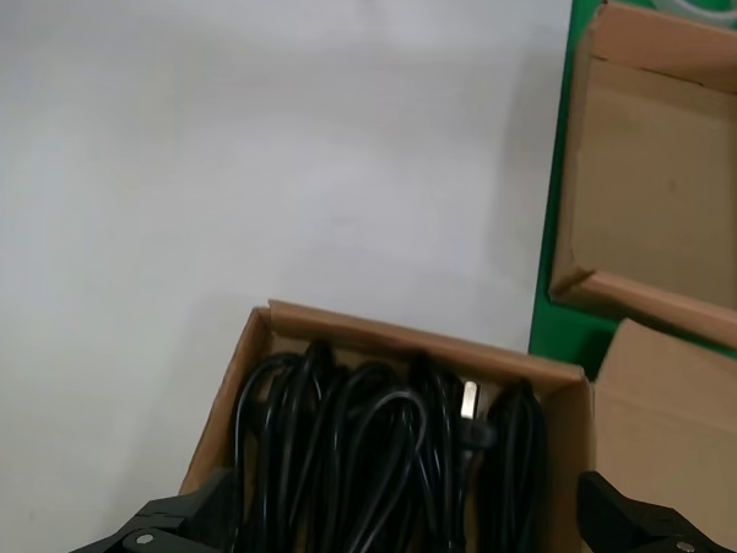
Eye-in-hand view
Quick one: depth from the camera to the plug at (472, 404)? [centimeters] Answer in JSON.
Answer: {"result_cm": 28.2}
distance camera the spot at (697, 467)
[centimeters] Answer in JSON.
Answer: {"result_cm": 26.6}
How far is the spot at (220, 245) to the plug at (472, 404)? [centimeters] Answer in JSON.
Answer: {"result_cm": 19.3}
